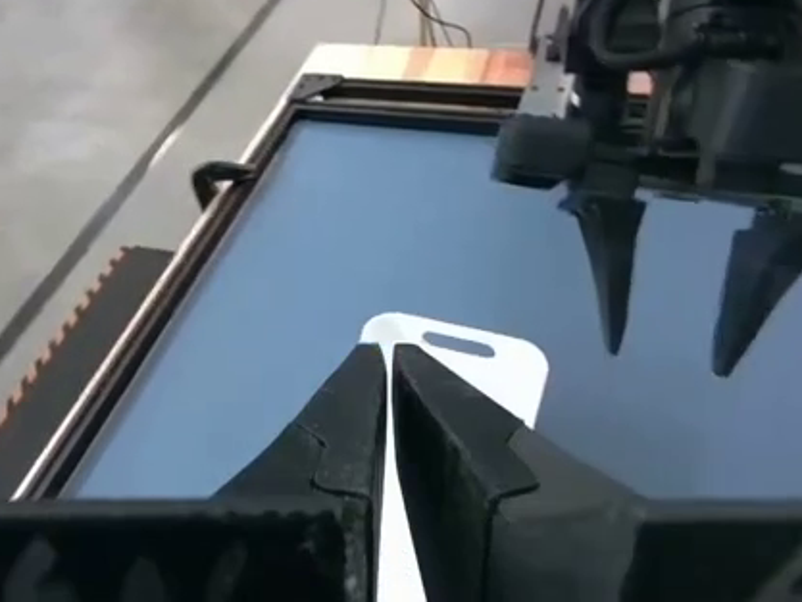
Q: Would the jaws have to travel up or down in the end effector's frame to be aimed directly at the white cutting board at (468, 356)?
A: Down
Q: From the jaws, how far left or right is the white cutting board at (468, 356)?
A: Right: 9.5 cm
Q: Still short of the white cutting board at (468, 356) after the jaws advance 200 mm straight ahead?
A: Yes
